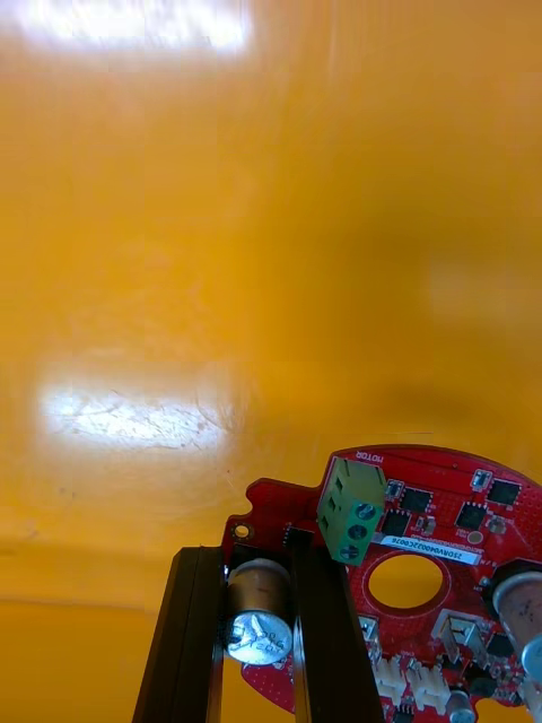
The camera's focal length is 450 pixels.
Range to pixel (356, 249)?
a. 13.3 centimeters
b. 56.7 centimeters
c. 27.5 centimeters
a
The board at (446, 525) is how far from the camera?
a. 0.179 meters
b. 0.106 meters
b
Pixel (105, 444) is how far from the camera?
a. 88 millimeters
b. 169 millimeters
b
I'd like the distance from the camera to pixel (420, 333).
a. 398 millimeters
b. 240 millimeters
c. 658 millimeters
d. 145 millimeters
d
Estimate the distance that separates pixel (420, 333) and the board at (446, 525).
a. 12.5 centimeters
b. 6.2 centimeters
b
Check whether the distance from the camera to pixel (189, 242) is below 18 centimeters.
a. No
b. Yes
b
